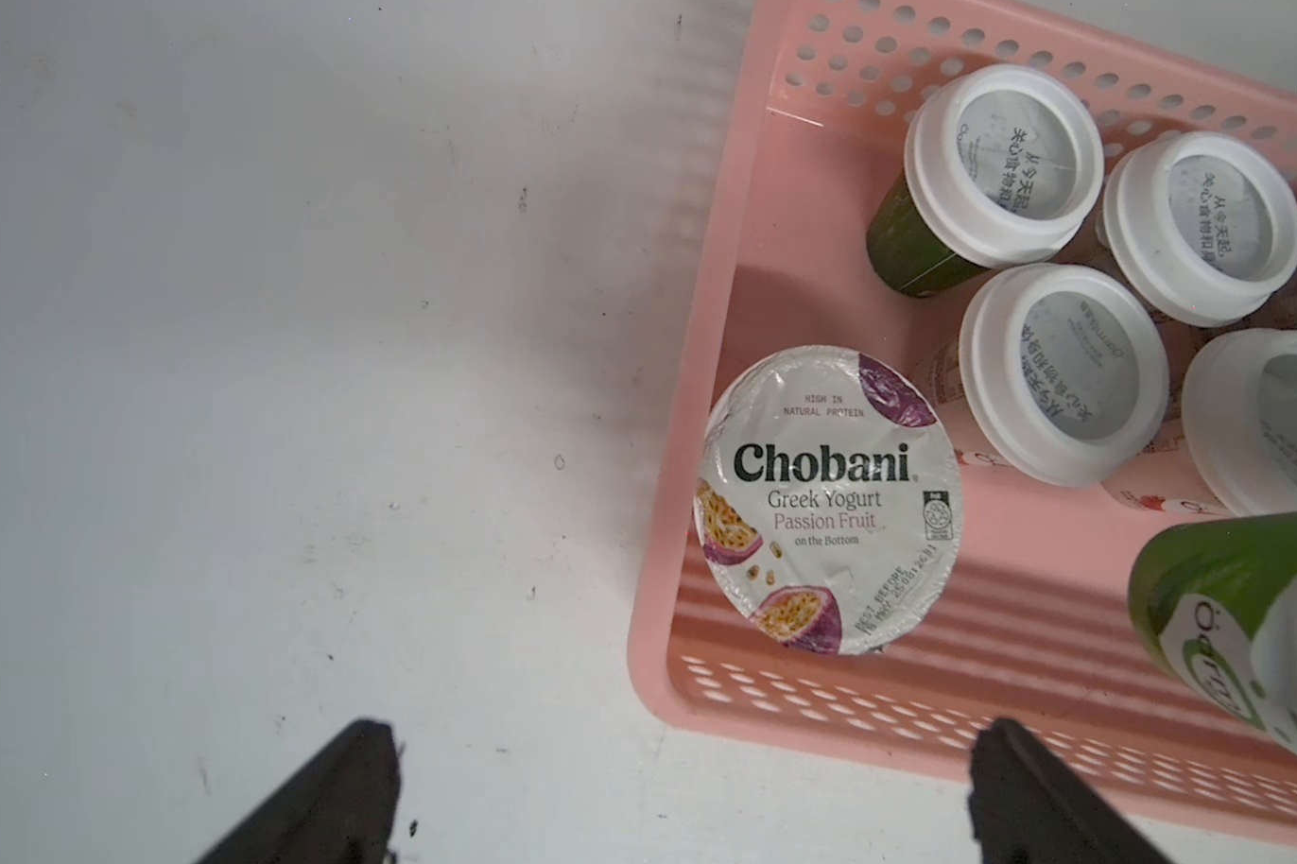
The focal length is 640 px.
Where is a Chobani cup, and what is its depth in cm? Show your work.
Pixel: (833, 501)
Edge pixels: (802, 650), (858, 352)
Size in pixels = √((858 − 802)² + (650 − 352)²) = 303 px
True size ≈ 9.5 cm
Distance = focal length × true size ÷ size in pixels = 640 × 9.5 ÷ 303 = 20.1 cm
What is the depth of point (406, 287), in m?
0.266
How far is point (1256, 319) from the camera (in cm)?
26.8
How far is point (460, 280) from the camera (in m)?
0.270
